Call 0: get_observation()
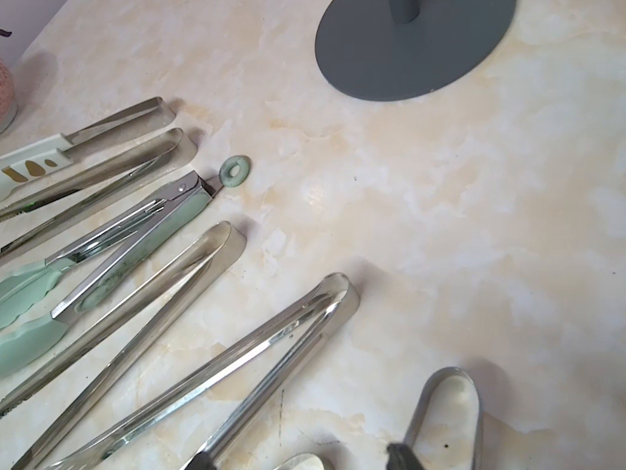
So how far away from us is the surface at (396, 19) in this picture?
11.5 in
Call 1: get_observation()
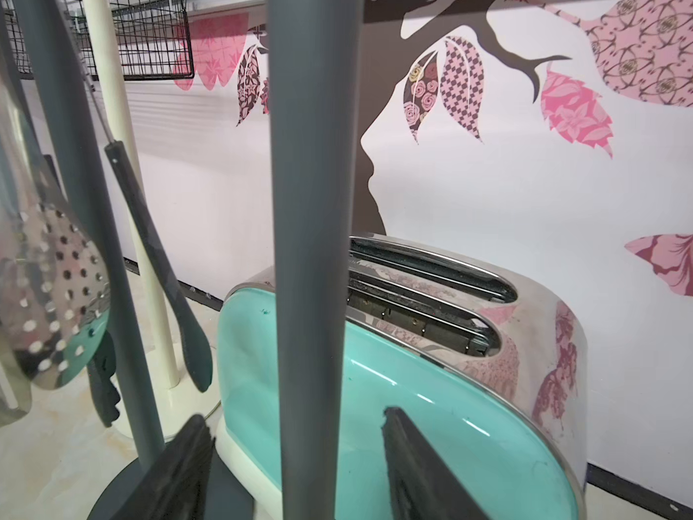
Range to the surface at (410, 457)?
3.2 in
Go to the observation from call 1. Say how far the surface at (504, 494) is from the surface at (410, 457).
4.6 in
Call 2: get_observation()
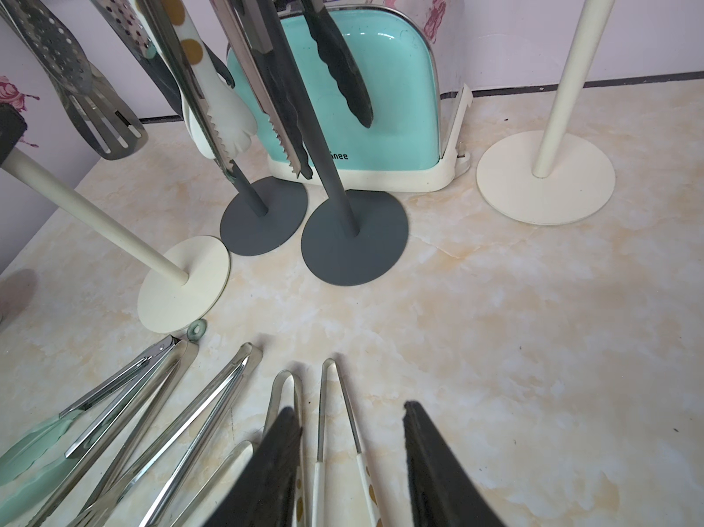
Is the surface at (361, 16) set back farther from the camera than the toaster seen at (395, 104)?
no
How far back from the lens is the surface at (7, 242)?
23.1 in
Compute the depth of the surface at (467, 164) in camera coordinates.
14.7 in
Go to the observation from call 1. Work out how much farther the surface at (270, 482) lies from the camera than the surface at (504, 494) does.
4.3 in
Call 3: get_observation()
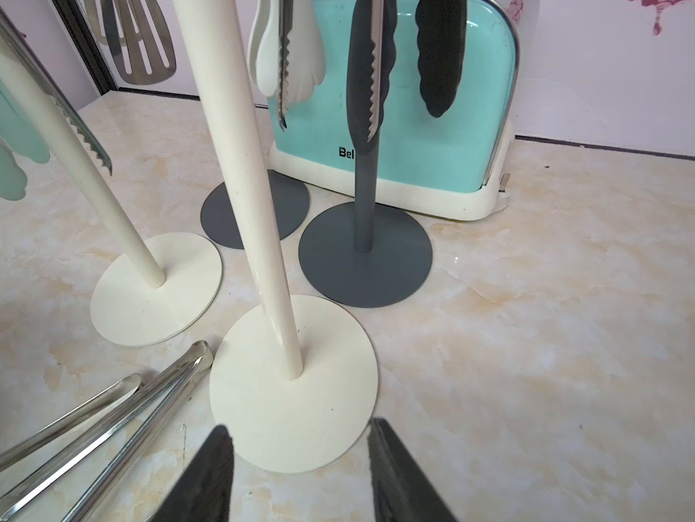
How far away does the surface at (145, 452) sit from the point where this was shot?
9.1 in
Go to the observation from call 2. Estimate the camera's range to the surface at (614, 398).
9.3 in
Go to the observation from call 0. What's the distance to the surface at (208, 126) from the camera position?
13.2 in
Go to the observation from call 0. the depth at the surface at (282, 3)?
14.4 in
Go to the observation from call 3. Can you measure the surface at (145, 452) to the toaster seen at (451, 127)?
14.0 in
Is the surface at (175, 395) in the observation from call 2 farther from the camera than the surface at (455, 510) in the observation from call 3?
yes
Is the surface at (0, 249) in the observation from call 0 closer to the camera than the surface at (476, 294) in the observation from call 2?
no
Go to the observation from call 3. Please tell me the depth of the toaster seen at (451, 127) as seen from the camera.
12.0 in
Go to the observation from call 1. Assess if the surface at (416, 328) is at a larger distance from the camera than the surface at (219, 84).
no
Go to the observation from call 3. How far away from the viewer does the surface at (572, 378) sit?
10.9 in
